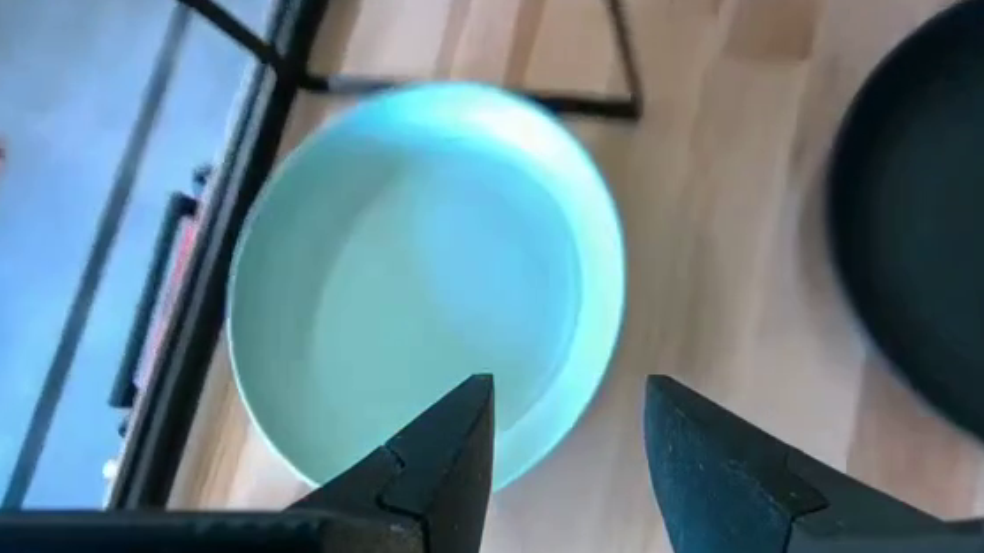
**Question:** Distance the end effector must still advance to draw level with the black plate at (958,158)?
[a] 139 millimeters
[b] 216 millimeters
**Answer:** [a]

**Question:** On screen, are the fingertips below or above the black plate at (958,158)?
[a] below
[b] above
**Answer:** [a]

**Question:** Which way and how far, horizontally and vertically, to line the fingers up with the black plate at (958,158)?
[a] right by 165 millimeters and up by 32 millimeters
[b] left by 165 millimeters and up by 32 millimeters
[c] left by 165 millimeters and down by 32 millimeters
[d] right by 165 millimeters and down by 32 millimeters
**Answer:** [a]

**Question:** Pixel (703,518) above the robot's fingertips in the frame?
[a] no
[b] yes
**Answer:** [a]

